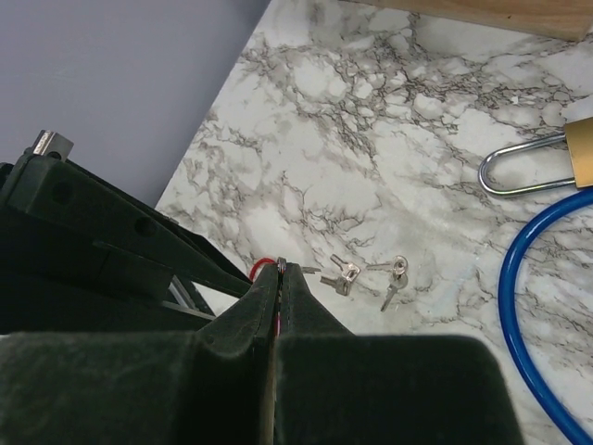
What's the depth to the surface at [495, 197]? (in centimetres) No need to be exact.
33cm

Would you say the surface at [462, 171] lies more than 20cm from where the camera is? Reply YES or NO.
YES

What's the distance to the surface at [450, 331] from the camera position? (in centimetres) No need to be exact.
32cm

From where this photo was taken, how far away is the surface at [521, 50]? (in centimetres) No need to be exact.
34cm

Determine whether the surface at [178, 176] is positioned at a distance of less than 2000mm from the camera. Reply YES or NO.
YES

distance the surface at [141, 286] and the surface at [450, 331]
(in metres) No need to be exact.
0.27m

